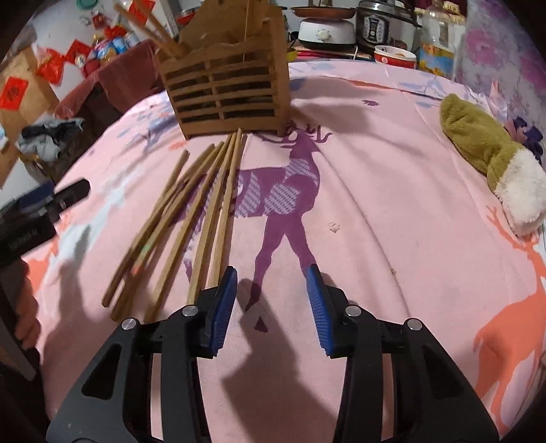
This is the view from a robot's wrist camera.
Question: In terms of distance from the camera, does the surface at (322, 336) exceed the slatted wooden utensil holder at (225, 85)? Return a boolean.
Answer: false

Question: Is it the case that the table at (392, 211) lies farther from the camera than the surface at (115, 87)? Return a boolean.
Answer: false

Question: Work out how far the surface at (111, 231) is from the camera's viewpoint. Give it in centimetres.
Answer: About 17.2 cm.

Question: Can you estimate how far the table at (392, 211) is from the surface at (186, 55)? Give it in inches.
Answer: It's about 10.0 in.

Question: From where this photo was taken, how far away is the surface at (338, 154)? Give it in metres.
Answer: I'd estimate 0.185 m.

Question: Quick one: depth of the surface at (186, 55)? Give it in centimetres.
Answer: 16.4 cm, roughly.

